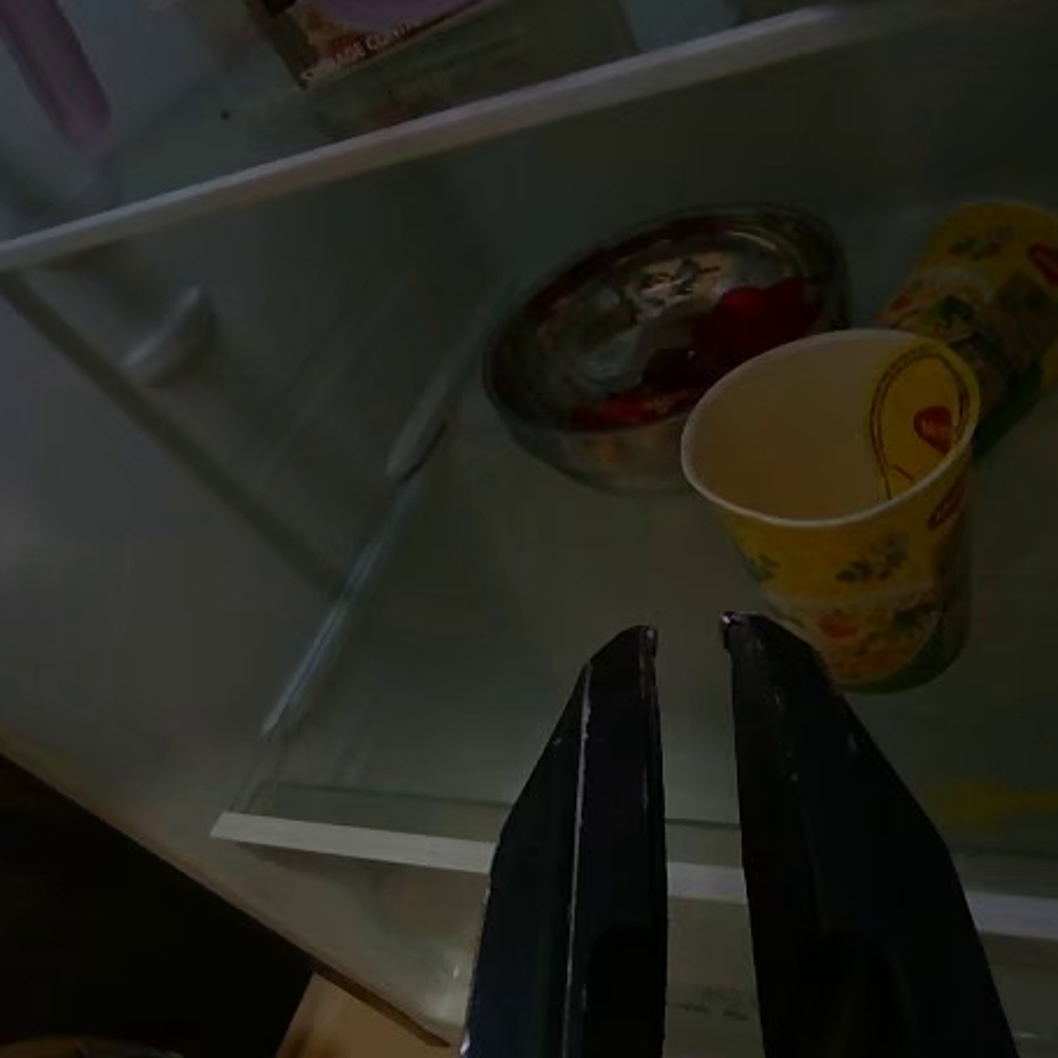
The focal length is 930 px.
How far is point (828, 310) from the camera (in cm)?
41.3
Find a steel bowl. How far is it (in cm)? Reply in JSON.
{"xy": [598, 366], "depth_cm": 45.9}
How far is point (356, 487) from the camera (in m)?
0.487
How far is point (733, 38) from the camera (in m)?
0.215
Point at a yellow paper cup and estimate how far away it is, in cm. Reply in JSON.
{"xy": [1012, 284], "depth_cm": 35.1}
